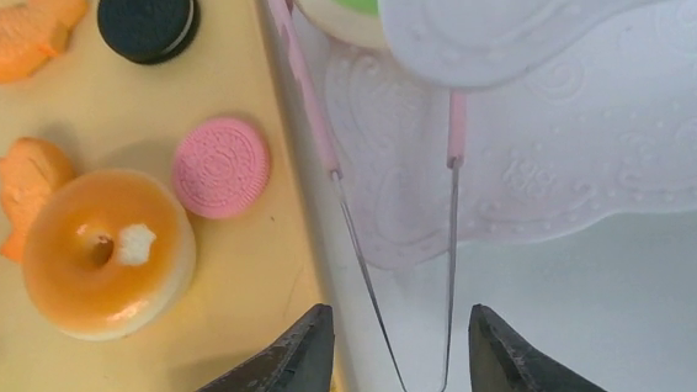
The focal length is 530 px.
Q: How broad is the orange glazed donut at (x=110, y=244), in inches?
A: 2.7
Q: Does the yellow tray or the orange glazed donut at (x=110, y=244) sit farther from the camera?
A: yellow tray
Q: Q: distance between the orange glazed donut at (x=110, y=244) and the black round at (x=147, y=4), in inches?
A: 4.5
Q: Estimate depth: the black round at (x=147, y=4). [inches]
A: 9.5
